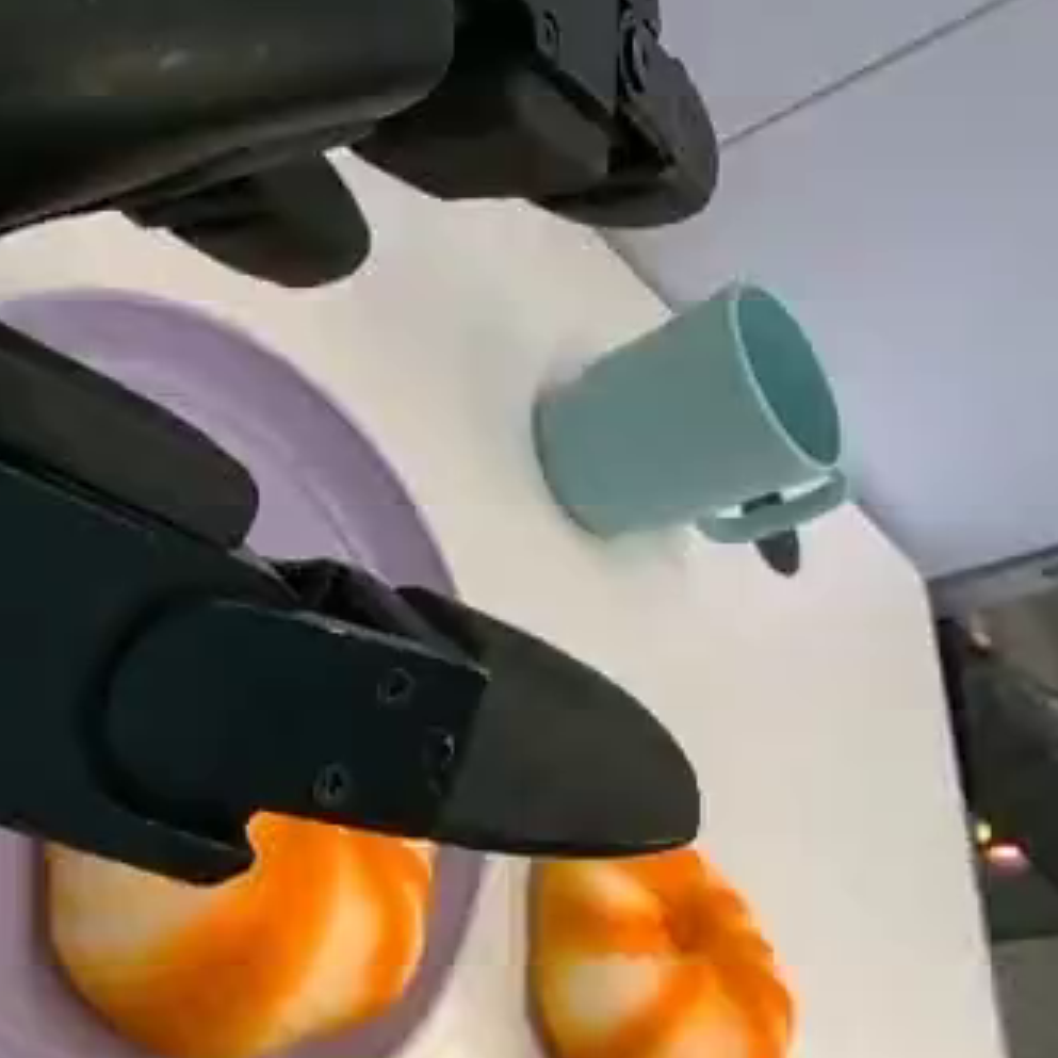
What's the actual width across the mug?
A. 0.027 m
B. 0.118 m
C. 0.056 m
B.

